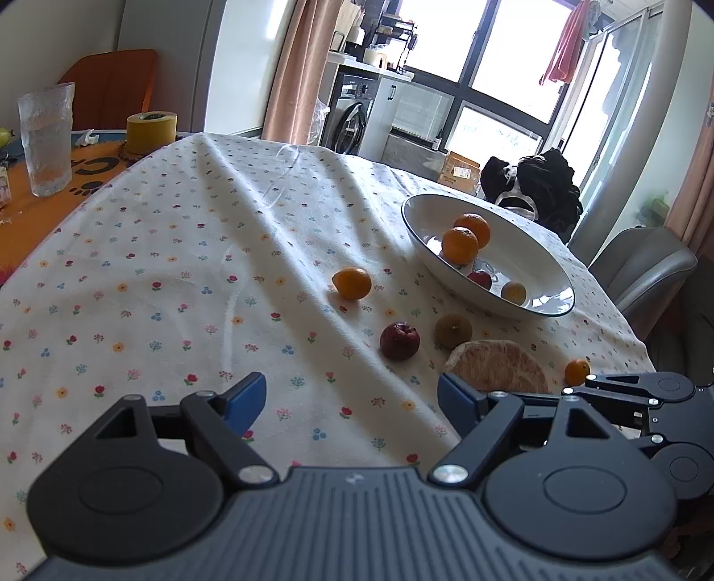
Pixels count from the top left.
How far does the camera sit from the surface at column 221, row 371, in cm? 17.6 cm
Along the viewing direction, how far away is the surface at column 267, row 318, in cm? 21.6 cm
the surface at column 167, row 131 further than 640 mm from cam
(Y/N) N
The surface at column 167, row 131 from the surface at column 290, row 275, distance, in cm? 34.8 cm
